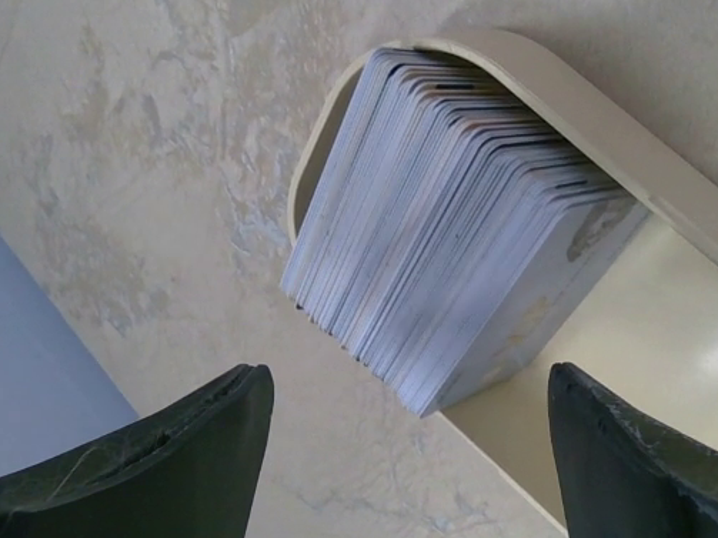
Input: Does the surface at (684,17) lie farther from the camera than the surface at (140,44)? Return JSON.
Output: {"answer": false}
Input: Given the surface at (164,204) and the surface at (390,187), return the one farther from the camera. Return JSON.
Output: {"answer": "surface at (164,204)"}
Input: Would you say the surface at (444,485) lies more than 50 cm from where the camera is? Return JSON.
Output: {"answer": false}
